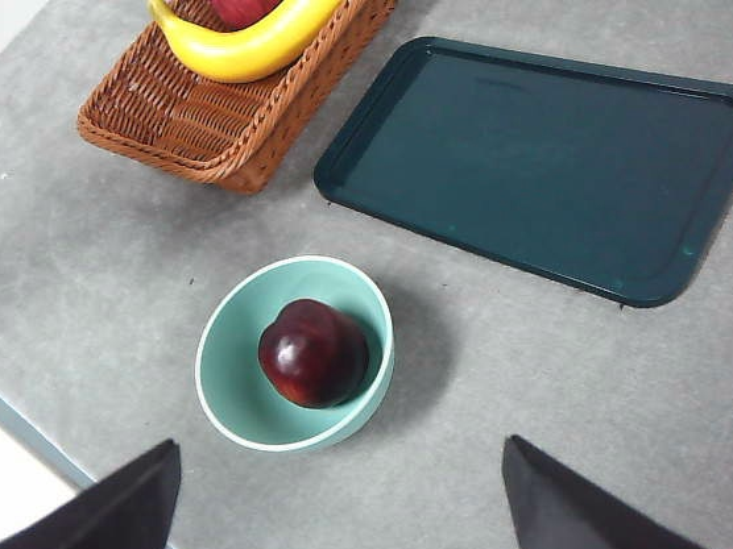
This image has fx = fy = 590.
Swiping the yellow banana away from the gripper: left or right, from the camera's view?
Left.
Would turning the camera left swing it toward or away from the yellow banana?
Toward.
